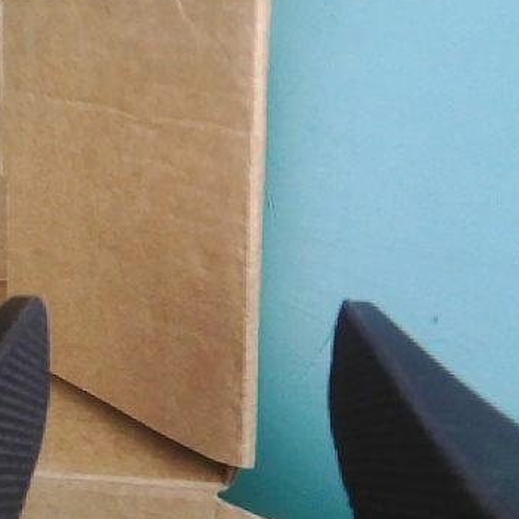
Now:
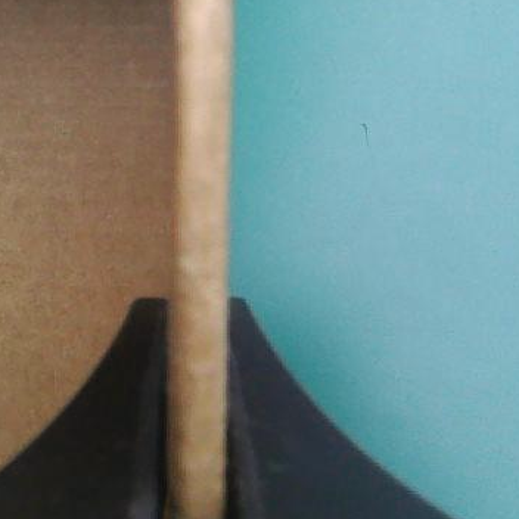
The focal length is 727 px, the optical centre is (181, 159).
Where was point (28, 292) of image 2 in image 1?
out of view
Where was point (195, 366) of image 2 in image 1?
moved
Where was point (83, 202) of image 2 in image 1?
out of view
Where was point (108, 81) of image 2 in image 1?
out of view
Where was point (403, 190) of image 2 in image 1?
out of view
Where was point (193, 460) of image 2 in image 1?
moved
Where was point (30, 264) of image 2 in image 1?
out of view
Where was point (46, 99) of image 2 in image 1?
out of view
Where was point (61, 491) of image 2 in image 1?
on the gripper
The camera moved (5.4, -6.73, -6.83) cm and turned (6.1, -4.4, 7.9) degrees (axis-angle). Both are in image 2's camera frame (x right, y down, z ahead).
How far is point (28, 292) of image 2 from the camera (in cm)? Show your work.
In image 1: out of view, so can't triangulate
Depth by eye ≈ 16.8 cm
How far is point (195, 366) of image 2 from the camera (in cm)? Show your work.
In image 1: it moved, so can't triangulate
Depth by eye ≈ 7.3 cm
